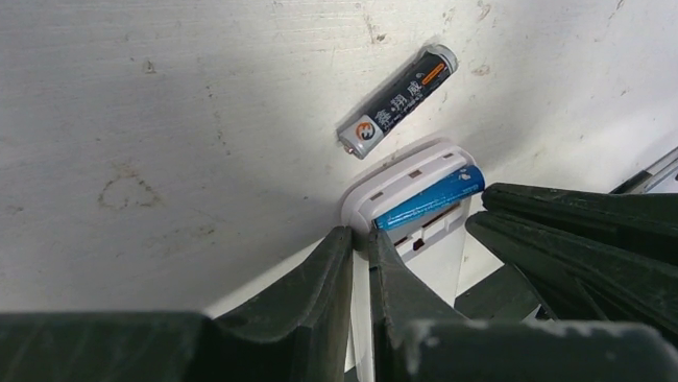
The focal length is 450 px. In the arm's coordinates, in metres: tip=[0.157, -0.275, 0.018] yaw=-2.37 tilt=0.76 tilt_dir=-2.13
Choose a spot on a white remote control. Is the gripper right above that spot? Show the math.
White remote control: at (410, 163)
Where the gripper would land: (341, 218)
Error right in the picture ≈ 0.027 m
Error up in the picture ≈ 0.013 m
Picture right, in the arm's axes = (cos(yaw), sin(yaw)) = (cos(-2.37), sin(-2.37)) = (-0.717, -0.697)
Picture up, in the arm's axes = (-sin(yaw), cos(yaw)) = (0.697, -0.717)
Move = error right * picture right + error up * picture up = 0.027 * (-0.717, -0.697) + 0.013 * (0.697, -0.717) = (-0.010, -0.028) m
Target = tip + move = (0.157, -0.275) + (-0.010, -0.028) = (0.147, -0.303) m
Length of the move = sqrt((-0.010)^2 + (-0.028)^2) = 0.030 m
Lined up (within 0.02 m)? 0.030 >= 0.02, so no
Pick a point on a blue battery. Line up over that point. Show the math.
Blue battery: at (429, 197)
Where the gripper would land: (341, 218)
Error right in the picture ≈ 0.027 m
Error up in the picture ≈ 0.005 m
Picture right, in the arm's axes = (cos(yaw), sin(yaw)) = (cos(-2.37), sin(-2.37)) = (-0.717, -0.697)
Picture up, in the arm's axes = (-sin(yaw), cos(yaw)) = (0.697, -0.717)
Move = error right * picture right + error up * picture up = 0.027 * (-0.717, -0.697) + 0.005 * (0.697, -0.717) = (-0.016, -0.022) m
Target = tip + move = (0.157, -0.275) + (-0.016, -0.022) = (0.141, -0.297) m
Length of the move = sqrt((-0.016)^2 + (-0.022)^2) = 0.027 m
Lined up already (within 0.02 m)? 0.027 >= 0.02, so no
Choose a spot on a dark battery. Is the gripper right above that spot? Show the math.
Dark battery: at (398, 100)
Where the gripper would land: (341, 218)
Error right in the picture ≈ 0.017 m
Error up in the picture ≈ 0.043 m
Picture right, in the arm's axes = (cos(yaw), sin(yaw)) = (cos(-2.37), sin(-2.37)) = (-0.717, -0.697)
Picture up, in the arm's axes = (-sin(yaw), cos(yaw)) = (0.697, -0.717)
Move = error right * picture right + error up * picture up = 0.017 * (-0.717, -0.697) + 0.043 * (0.697, -0.717) = (0.018, -0.043) m
Target = tip + move = (0.157, -0.275) + (0.018, -0.043) = (0.175, -0.318) m
Length of the move = sqrt(0.018^2 + (-0.043)^2) = 0.047 m
Lined up (within 0.02 m)? 0.047 >= 0.02, so no
